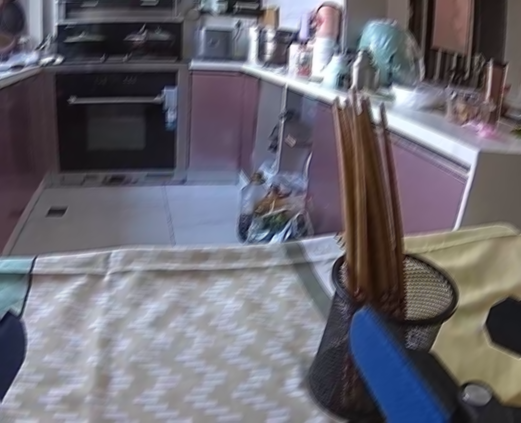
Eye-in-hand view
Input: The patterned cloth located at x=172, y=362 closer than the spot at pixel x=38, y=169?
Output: yes
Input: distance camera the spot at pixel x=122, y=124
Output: around 7.6 feet
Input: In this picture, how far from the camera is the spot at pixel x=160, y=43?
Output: around 7.7 feet
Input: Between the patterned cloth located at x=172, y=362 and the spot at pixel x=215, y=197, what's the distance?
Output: around 7.1 feet
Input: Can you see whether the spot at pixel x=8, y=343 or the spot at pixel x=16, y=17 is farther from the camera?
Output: the spot at pixel x=16, y=17
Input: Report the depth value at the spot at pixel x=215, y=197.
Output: around 8.0 feet
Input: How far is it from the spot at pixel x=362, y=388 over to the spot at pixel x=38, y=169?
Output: around 7.9 feet
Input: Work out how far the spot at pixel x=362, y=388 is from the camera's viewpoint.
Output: around 0.8 feet
